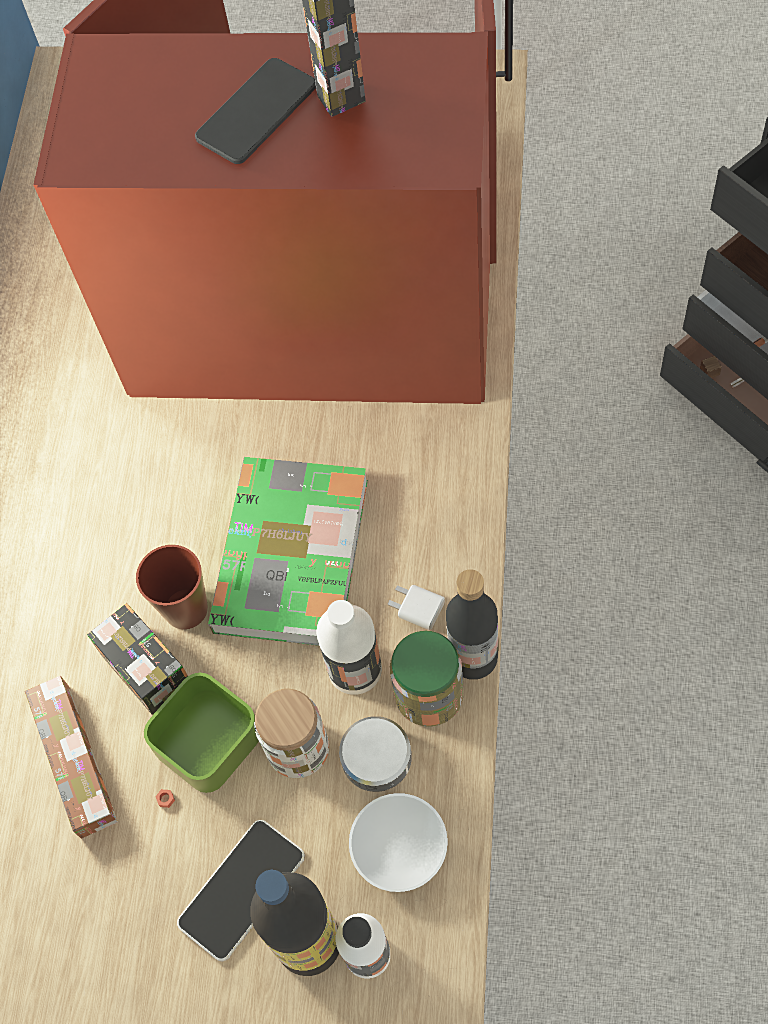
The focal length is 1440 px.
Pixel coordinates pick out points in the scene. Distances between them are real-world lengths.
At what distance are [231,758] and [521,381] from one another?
1.374 m

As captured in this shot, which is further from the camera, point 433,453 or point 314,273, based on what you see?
point 433,453

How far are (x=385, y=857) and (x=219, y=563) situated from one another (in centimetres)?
44.1

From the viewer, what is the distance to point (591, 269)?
298.3 centimetres

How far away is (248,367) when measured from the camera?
1.896m

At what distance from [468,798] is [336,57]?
85.5 cm

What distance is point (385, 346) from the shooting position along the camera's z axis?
182.9cm

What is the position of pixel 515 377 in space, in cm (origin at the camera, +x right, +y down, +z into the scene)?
(26.4, -27.0, 287.9)

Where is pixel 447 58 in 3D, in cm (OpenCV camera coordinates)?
(7.2, -51.4, 162.8)

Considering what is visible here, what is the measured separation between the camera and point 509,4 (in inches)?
73.97

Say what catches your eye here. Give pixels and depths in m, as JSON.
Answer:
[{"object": "phone", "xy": [235, 889], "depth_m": 1.665}, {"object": "plug", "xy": [419, 606], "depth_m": 1.795}]

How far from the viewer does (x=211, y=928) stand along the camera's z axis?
5.403ft

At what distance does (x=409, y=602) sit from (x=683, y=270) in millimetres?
1442

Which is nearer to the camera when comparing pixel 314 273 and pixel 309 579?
pixel 314 273

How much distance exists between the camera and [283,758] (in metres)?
1.651

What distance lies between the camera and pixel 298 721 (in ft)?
5.359

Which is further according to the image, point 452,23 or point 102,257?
point 452,23

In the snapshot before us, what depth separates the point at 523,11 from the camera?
331.7 cm
